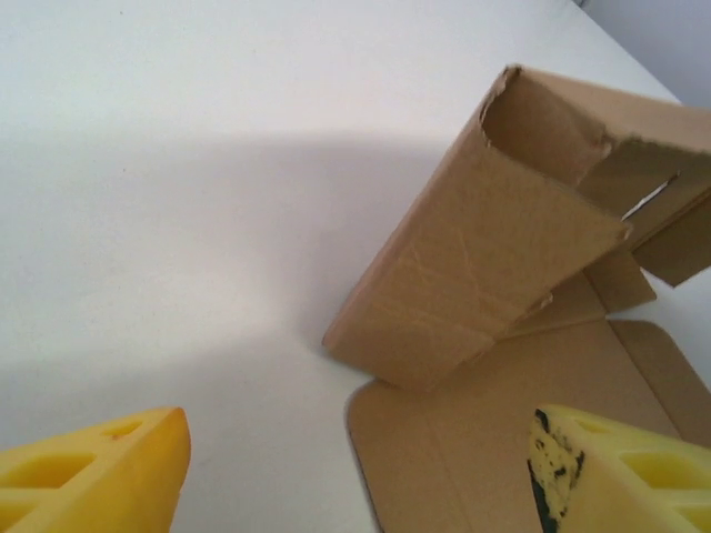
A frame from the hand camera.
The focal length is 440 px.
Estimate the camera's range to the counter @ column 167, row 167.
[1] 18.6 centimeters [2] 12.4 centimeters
[1] 18.6 centimeters
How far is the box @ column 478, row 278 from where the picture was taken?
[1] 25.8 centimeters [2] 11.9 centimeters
[2] 11.9 centimeters
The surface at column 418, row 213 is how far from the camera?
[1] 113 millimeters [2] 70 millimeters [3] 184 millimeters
[1] 113 millimeters
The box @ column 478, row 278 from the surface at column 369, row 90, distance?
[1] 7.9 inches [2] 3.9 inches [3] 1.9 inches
[1] 7.9 inches
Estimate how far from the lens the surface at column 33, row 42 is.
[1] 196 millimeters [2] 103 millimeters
[1] 196 millimeters
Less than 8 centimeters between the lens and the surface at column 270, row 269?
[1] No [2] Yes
[1] No
